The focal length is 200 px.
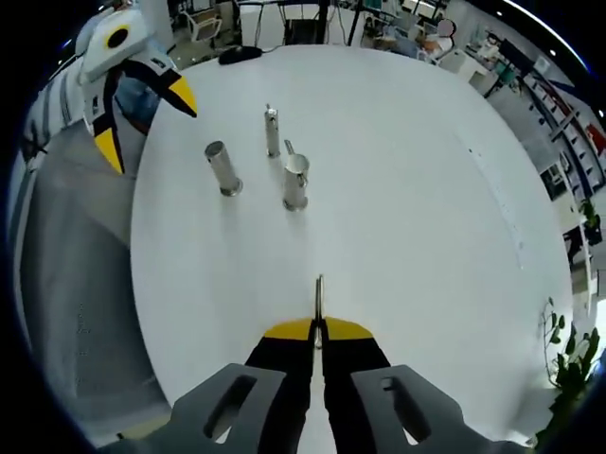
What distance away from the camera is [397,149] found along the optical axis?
250 mm

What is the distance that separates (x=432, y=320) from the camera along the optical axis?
0.17m

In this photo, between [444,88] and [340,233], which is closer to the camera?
[340,233]

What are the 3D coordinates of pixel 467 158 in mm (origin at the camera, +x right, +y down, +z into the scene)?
(288, -135, 276)

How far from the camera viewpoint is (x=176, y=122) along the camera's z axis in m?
0.24

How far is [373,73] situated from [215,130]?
37.6 centimetres

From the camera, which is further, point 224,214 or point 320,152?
point 320,152

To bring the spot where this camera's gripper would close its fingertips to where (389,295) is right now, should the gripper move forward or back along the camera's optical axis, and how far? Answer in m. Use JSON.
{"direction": "forward", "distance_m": 0.055}

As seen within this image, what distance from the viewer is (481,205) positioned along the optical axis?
24.0 cm

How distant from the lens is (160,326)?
0.467 ft

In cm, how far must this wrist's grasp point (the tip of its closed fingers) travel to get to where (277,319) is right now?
5.5

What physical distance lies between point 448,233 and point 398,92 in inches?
12.47

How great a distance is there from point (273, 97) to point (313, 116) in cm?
8.3

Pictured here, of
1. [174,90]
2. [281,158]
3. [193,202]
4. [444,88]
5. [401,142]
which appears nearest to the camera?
[174,90]

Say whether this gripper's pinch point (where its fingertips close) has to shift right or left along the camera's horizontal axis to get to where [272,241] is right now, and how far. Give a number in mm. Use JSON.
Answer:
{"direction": "left", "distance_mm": 44}

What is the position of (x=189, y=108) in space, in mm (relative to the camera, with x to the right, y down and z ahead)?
(-119, -117, 138)

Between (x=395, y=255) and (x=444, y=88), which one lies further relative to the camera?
(x=444, y=88)

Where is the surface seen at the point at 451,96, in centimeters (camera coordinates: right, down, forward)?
(40.8, -40.0, 38.6)

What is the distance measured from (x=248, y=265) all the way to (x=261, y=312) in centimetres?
4.5

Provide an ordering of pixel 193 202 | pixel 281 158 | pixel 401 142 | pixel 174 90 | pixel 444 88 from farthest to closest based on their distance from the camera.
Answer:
pixel 444 88, pixel 401 142, pixel 281 158, pixel 193 202, pixel 174 90

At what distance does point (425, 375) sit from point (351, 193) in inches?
8.88

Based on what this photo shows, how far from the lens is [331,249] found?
0.19 meters

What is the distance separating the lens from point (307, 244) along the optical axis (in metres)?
0.19

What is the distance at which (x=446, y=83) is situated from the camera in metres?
0.43

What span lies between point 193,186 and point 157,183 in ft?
0.21

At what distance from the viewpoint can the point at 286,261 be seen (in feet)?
0.60

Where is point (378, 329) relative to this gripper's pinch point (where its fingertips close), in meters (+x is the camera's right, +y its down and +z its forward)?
(0.058, 0.033, 0.042)
